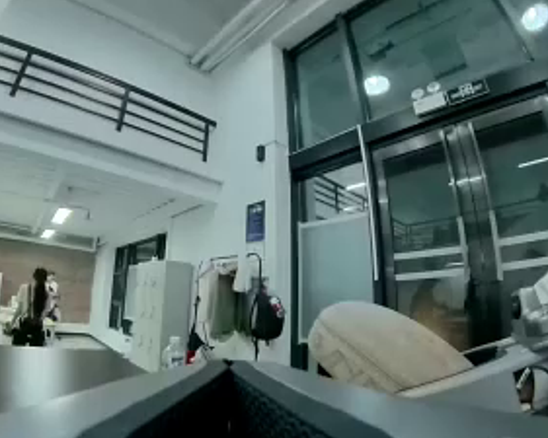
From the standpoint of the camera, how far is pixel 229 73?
4425mm

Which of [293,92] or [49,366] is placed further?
[293,92]

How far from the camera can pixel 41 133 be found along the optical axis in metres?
2.374

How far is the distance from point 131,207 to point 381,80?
14.491ft

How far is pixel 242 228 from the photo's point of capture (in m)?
3.462

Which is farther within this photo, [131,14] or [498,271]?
[131,14]

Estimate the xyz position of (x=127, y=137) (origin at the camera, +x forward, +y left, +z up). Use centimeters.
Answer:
(307.3, 167.3, 96.5)

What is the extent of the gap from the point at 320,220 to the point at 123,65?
3.354m

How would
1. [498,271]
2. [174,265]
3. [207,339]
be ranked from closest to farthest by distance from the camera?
[498,271] → [207,339] → [174,265]

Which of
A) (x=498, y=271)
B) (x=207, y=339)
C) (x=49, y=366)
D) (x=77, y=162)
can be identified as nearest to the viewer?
(x=49, y=366)

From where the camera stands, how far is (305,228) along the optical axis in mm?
3287

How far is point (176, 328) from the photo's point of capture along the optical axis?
11.974ft

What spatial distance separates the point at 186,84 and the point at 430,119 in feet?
11.474

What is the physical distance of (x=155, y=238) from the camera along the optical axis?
19.223 ft

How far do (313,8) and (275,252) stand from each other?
3.249 meters

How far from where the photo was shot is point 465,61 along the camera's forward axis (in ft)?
8.185

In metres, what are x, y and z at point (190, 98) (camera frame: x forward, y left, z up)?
(4.217, 1.257, 1.881)

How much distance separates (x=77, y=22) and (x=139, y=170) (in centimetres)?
239.0

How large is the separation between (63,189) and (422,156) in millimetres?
4864

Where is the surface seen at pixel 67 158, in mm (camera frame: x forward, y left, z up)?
(2553, 2112, 640)

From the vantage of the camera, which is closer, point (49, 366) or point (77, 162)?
point (49, 366)

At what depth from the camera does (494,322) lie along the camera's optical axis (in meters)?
1.886

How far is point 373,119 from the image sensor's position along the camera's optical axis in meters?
3.100
